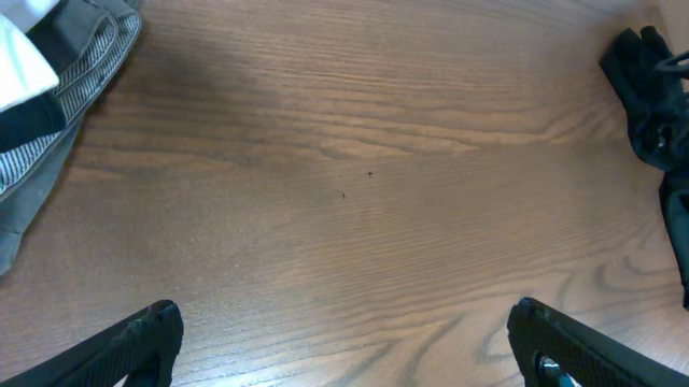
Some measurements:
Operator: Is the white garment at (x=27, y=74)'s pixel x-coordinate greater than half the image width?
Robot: no
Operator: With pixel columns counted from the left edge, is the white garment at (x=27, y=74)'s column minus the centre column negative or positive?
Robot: negative
